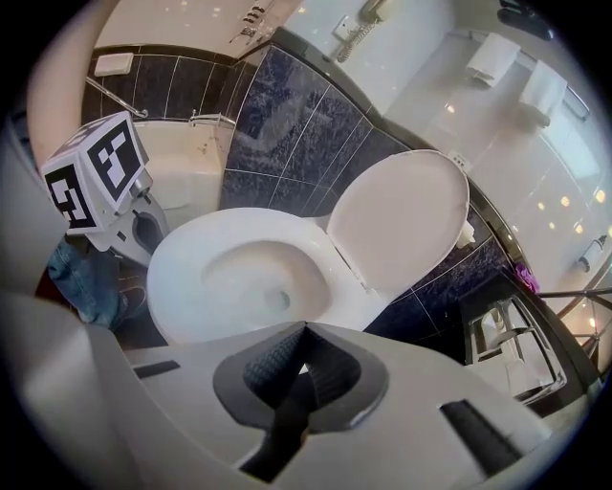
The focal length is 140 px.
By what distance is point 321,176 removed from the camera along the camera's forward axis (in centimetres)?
69.6

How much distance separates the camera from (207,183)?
1.475 ft

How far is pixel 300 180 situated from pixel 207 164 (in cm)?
41.1

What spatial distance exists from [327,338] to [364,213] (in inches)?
16.84

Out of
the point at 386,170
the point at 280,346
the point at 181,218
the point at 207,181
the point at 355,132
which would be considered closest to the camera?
the point at 280,346

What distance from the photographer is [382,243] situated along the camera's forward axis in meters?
0.403

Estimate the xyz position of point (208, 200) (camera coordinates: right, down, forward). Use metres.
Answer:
(-0.398, -0.200, 0.505)

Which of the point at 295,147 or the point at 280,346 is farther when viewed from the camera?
the point at 295,147

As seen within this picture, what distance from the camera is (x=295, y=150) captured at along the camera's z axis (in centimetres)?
50.3

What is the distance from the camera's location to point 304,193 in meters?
0.745

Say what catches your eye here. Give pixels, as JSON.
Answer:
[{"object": "seat", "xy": [186, 264]}]

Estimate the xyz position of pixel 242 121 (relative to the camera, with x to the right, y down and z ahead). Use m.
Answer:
(-0.192, -0.383, 0.325)

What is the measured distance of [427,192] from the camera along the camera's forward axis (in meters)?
0.321

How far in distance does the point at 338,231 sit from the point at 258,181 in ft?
1.244

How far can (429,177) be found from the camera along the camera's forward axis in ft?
1.026

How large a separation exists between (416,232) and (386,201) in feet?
0.412

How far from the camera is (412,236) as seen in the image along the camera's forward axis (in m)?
0.350

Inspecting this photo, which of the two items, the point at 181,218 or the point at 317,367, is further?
the point at 181,218
